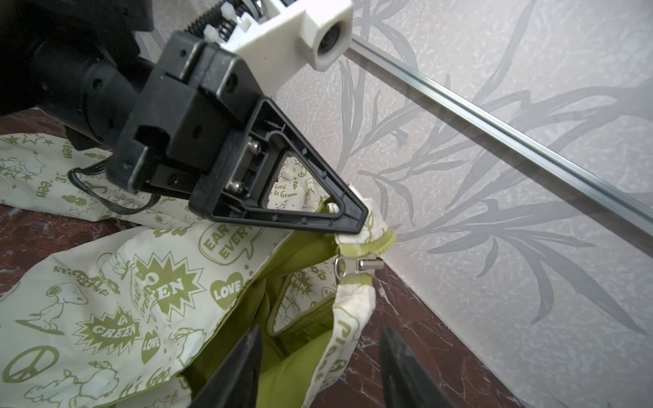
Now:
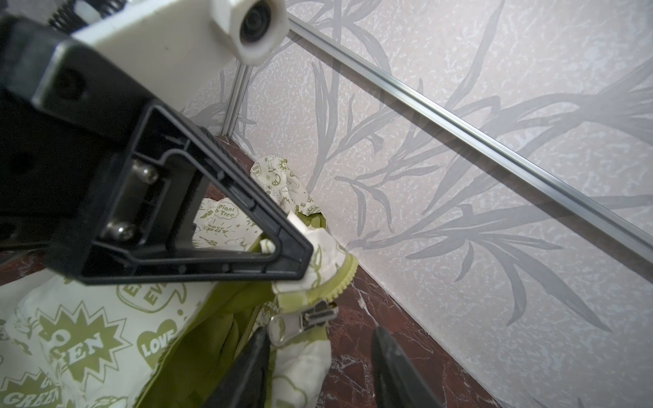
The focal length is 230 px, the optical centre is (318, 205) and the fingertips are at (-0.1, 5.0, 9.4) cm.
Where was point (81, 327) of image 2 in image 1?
[167, 272]
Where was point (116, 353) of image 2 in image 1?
[193, 295]
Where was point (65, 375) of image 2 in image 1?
[155, 308]
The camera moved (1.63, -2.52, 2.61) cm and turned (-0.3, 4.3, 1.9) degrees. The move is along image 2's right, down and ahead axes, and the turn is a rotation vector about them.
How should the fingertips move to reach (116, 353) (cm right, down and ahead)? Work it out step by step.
Same point in image 1: (193, 295)
Lens distortion: small
With the camera's turn undone = (193, 295) rotated by (0.3, -4.3, -1.9) degrees = (173, 302)
Parallax in x = 173 - 116 = 57 px
Pixels from centre = 173 - 318 = -145 px
Depth = (focal length * move right - pixels from centre * move ahead) / parallax = (230 * 1.63 - (-145) * 2.61) / 57 = (374.9 - (-378.45)) / 57 = 753.35 / 57 = 13.2 cm
Right of the camera ≈ -11.6 cm
Down from the camera ≈ 8.0 cm
Offset = (right, down, depth) - fingertips = (-11.6, 8.0, 13.2) - (-0.1, 5.0, 9.4) = (-11.5, 3.0, 3.8) cm
Would the fingertips close on that exact spot? no
